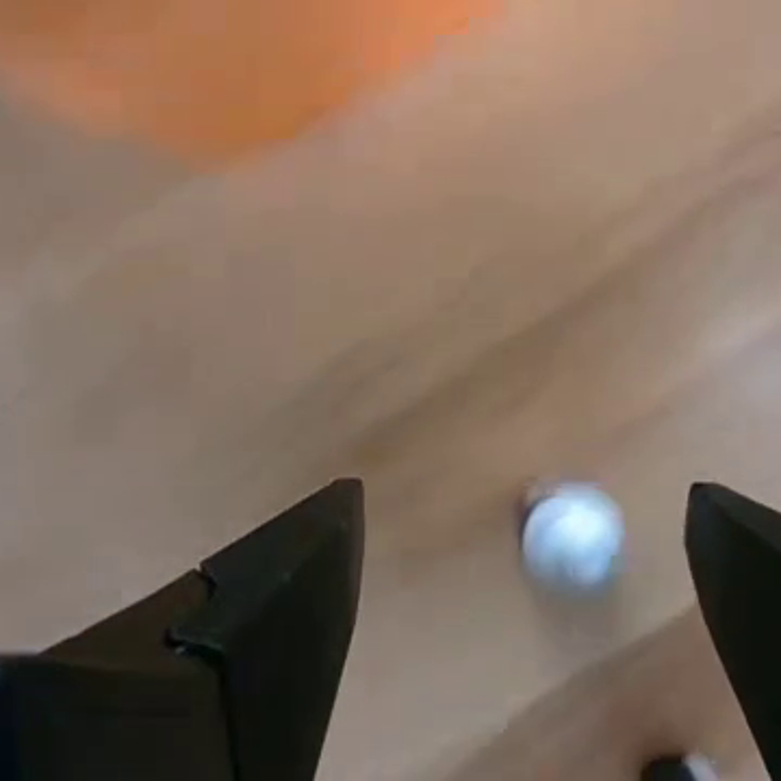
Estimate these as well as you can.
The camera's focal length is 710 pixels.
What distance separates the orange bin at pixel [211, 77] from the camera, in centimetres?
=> That's 15.6 centimetres.
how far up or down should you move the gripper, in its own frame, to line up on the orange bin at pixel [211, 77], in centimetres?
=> Move 6.9 centimetres up.
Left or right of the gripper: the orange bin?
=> Left, as far as I can tell.
